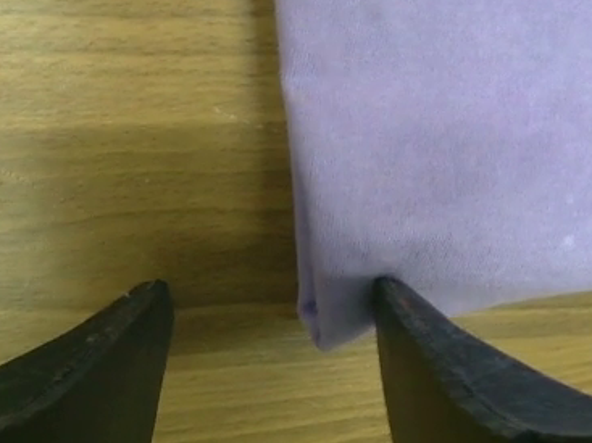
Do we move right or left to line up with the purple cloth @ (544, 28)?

right

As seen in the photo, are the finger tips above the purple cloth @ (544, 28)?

no

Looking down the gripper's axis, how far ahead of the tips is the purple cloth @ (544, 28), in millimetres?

42

